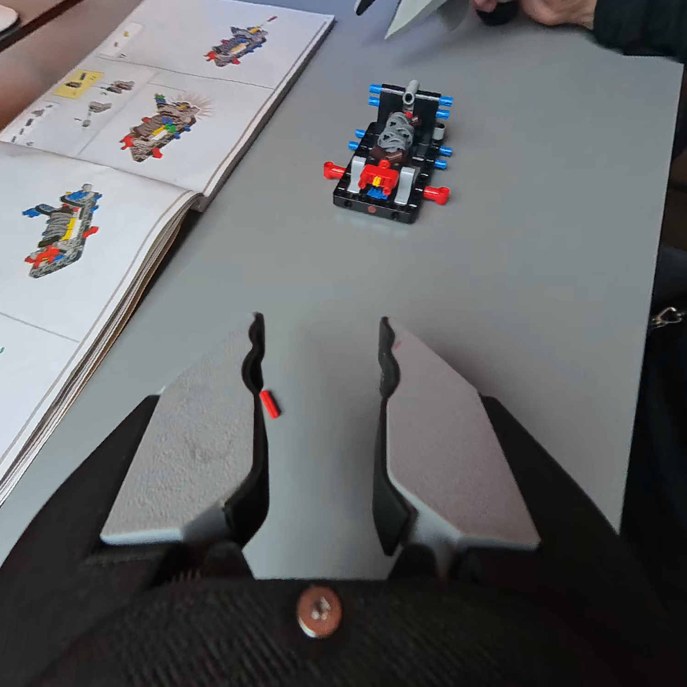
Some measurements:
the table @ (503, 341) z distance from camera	0.211 metres
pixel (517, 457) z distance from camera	0.078 metres
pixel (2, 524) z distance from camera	0.159 metres
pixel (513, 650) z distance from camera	0.047 metres
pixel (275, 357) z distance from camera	0.202 metres
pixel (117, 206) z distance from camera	0.238 metres
